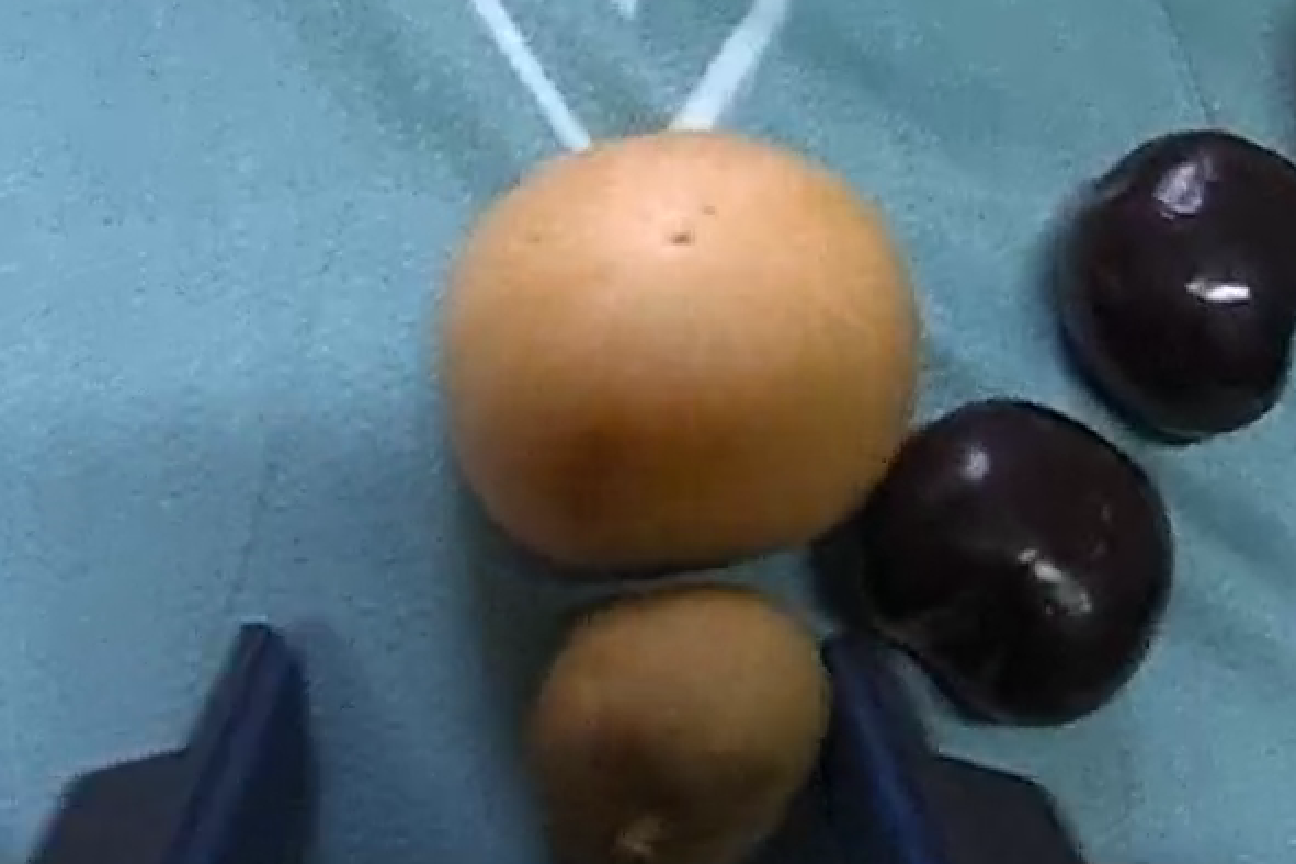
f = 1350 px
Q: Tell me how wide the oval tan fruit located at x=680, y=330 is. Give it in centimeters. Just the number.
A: 4.3
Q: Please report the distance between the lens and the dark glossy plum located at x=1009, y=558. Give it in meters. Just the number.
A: 0.115
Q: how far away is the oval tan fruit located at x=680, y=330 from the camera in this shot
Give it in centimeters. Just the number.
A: 11.1
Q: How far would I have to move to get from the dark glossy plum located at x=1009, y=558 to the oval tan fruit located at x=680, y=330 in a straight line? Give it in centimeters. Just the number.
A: 3.7
